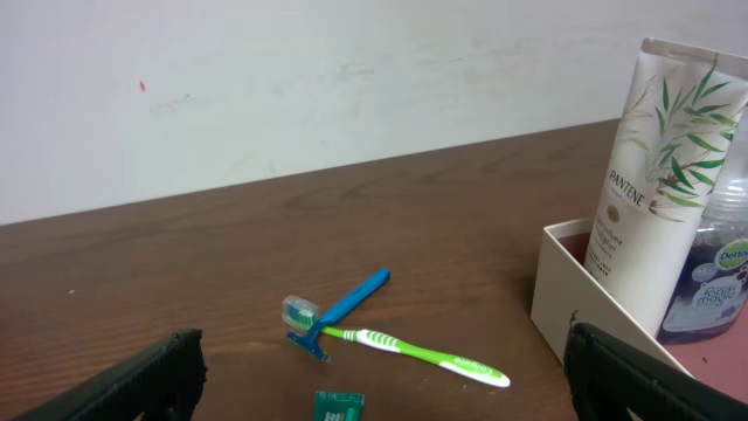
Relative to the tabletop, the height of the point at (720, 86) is 199 millimetres.
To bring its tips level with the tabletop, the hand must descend 174 millimetres.
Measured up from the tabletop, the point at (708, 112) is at 188 millimetres.
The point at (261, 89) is 139 millimetres above the tabletop.
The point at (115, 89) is 168 millimetres above the tabletop.
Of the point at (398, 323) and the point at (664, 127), the point at (398, 323) is lower.
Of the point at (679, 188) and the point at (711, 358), the point at (711, 358) is lower.
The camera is 251 millimetres above the tabletop.
